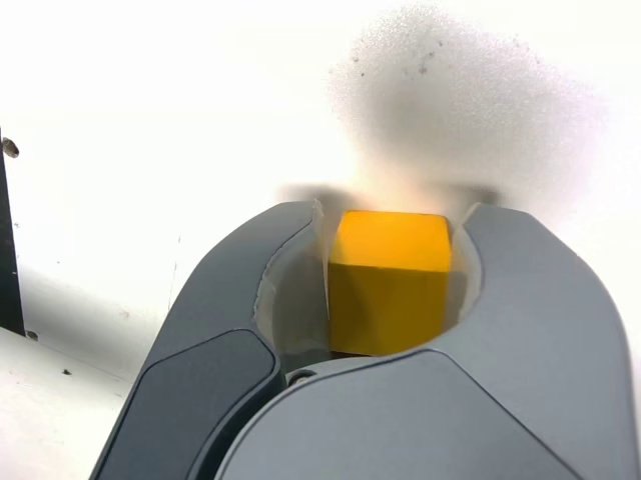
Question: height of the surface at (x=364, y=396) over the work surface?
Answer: 4.2 inches.

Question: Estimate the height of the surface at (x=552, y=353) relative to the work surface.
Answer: 3.7 inches.

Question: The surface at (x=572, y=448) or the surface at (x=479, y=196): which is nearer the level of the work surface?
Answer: The surface at (x=479, y=196).

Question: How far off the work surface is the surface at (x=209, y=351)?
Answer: 3.9 inches.

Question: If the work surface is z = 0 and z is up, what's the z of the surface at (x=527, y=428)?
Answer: 4.2 inches.

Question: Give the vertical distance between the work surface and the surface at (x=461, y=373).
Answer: 4.0 inches.

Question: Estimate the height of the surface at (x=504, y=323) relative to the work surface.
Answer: 3.5 inches.

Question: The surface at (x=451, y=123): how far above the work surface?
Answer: 0.0 inches.

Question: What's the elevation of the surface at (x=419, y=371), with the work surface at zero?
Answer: 4.0 inches.

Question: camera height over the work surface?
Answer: 5.7 inches.

